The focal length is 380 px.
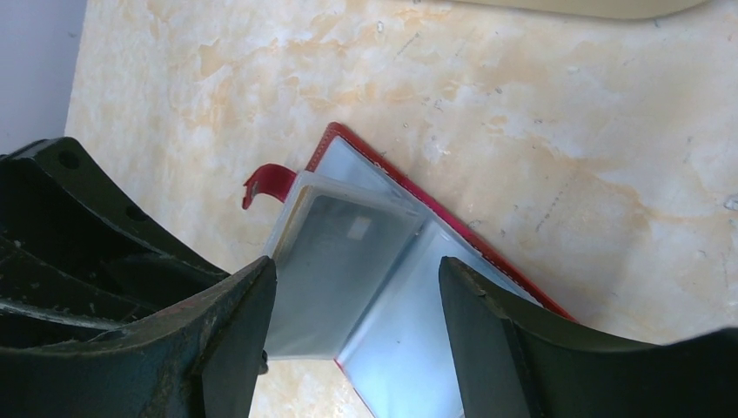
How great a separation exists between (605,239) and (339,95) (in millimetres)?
150

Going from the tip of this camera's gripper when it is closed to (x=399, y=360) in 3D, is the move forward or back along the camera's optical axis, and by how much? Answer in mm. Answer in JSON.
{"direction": "forward", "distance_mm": 32}

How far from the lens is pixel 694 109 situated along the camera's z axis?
122mm

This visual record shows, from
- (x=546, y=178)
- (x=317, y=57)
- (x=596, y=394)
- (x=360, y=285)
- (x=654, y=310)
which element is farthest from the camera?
(x=317, y=57)

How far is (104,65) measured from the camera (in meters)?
0.431

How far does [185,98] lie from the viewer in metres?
0.317

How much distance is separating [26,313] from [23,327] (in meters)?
0.020

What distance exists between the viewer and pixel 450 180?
0.172m

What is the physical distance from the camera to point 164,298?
0.569 ft

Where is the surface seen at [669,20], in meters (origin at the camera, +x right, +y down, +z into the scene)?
(0.102, -0.065, 0.126)

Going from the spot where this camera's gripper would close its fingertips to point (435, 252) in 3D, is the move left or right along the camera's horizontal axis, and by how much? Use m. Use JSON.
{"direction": "right", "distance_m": 0.034}

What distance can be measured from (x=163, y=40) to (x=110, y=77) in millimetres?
124

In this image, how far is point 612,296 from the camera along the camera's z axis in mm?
133

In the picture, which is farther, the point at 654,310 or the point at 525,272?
the point at 525,272

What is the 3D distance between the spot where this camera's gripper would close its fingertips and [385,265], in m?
0.033

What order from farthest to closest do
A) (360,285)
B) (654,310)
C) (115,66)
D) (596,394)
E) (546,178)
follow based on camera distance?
(115,66) → (360,285) → (546,178) → (654,310) → (596,394)

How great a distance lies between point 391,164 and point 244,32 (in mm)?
165

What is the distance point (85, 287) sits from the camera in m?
0.135

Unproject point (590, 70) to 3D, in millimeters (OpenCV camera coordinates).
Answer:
(83, -53, 140)

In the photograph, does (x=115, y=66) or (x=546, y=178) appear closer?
(x=546, y=178)

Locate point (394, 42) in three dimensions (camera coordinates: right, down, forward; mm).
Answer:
(13, -87, 193)

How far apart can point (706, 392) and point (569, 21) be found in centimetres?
14.6

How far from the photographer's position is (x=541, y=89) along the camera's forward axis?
15.0cm

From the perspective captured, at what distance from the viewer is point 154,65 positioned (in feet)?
1.164

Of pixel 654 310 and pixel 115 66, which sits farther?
pixel 115 66

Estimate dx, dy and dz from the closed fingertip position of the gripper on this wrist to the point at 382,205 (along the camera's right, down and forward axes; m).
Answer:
(0.009, -0.023, 0.008)

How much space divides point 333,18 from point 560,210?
164 millimetres
